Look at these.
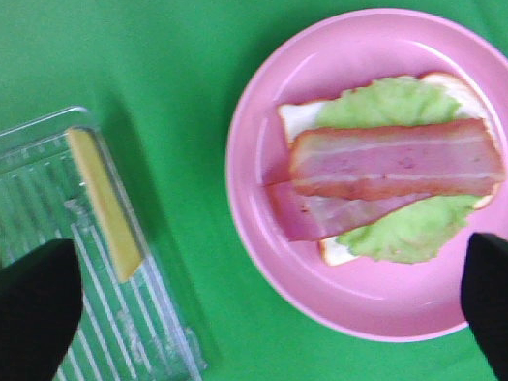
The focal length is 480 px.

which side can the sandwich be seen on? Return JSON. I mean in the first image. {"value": "right"}
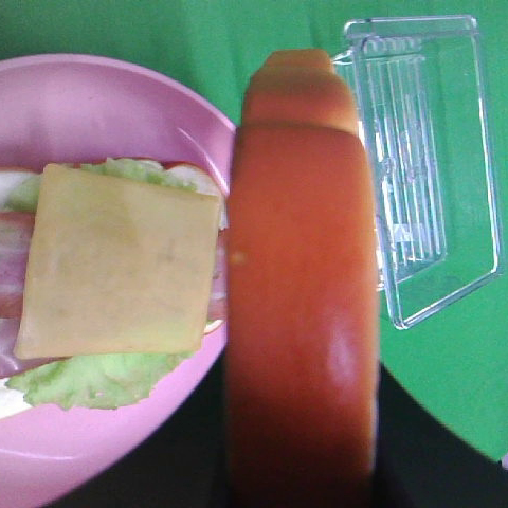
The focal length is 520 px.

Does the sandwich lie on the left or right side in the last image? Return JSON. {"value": "left"}
